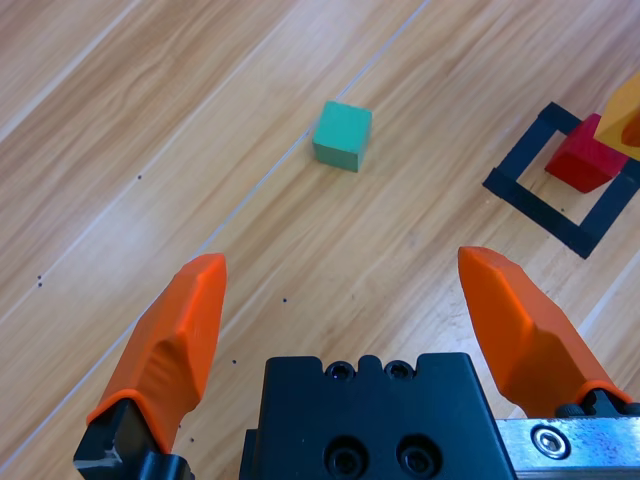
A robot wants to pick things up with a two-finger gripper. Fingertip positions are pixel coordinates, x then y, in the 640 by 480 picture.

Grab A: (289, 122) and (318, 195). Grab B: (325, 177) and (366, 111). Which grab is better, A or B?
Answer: B

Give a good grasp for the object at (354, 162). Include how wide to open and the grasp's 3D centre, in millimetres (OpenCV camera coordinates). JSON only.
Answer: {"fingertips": [[310, 134], [377, 151]], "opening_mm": 63, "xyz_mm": [22, -90, 353]}

